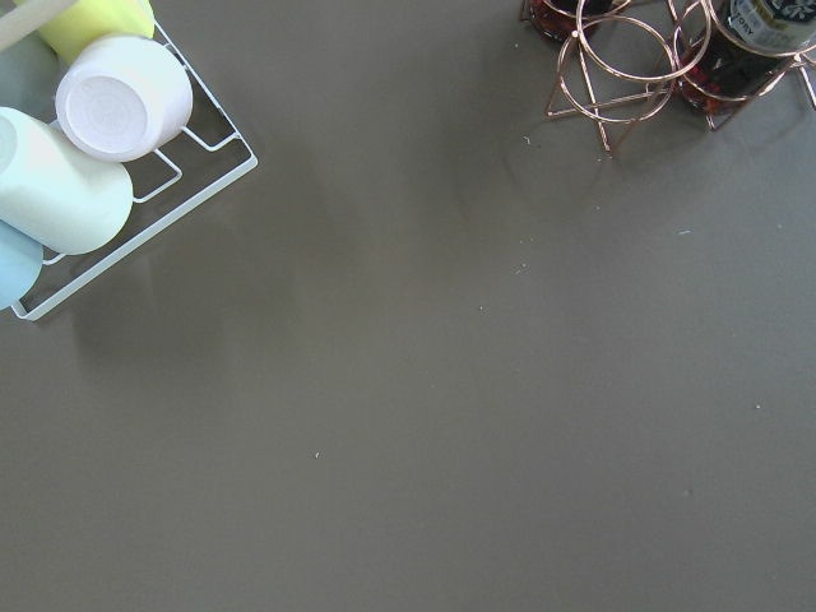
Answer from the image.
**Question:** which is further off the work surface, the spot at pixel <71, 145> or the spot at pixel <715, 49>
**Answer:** spot at pixel <71, 145>

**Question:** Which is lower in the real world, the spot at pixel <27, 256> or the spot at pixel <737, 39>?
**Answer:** spot at pixel <27, 256>

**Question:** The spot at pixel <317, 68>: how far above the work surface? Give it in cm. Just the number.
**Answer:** 0.0

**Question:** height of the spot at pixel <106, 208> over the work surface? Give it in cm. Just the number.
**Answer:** 9.1

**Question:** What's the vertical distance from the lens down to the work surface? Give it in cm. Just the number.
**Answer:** 46.2

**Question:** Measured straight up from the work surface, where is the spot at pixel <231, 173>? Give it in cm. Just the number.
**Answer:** 0.0

